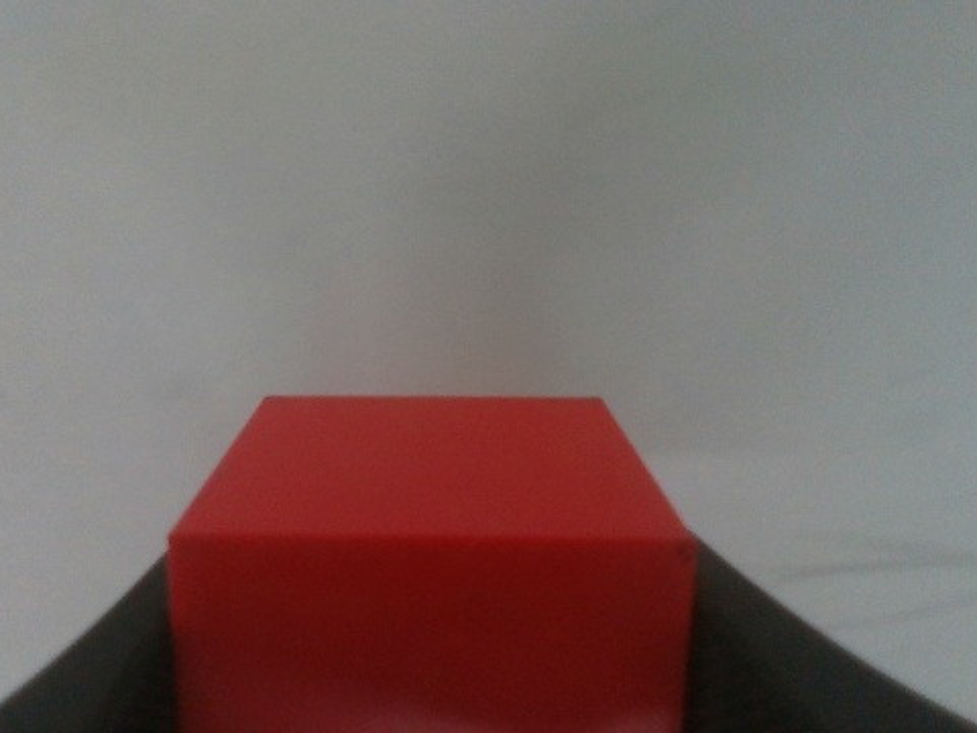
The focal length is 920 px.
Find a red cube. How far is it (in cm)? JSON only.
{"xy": [432, 556], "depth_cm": 9.2}
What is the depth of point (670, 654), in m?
0.096
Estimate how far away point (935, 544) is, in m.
0.175
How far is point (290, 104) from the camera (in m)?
0.159
